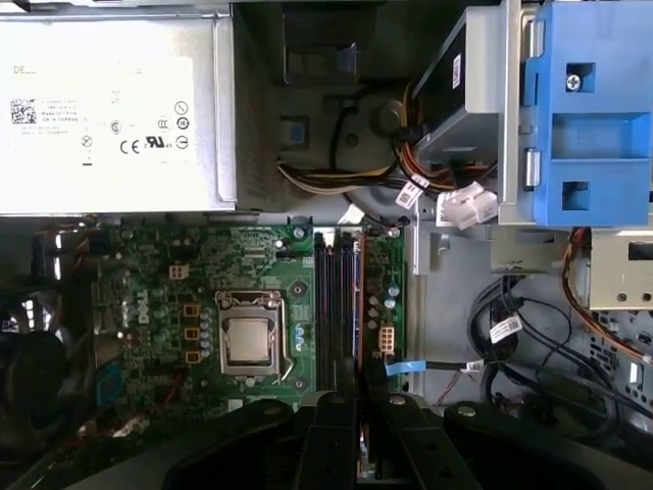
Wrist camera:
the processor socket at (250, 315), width 4.8 cm.
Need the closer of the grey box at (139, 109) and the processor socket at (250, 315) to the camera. The grey box.
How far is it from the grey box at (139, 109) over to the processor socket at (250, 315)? 18.3 cm.
